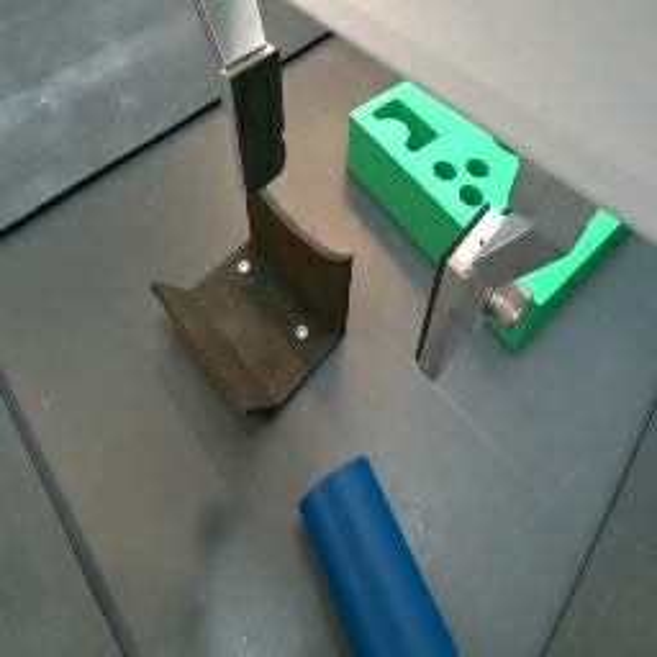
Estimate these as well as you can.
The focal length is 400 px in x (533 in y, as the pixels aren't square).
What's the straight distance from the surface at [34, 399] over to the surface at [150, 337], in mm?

Roughly 92 millimetres in a straight line.

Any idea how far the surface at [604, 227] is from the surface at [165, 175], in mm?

roughly 423 millimetres

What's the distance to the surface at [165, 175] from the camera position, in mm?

430 millimetres from the camera.

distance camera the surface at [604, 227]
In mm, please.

Maybe 337 millimetres.

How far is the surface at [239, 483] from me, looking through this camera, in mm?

287 millimetres from the camera.

